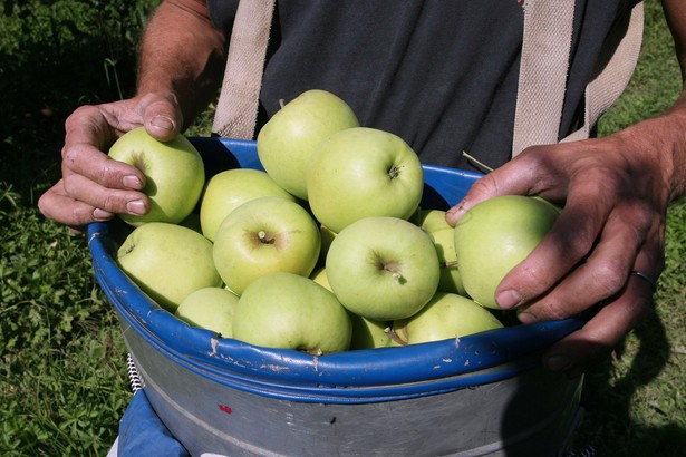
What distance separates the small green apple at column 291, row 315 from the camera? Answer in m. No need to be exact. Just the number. 0.71
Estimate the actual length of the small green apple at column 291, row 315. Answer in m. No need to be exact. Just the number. 0.08
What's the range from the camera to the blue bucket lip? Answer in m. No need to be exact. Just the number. 0.64
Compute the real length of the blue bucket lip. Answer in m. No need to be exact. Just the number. 0.30
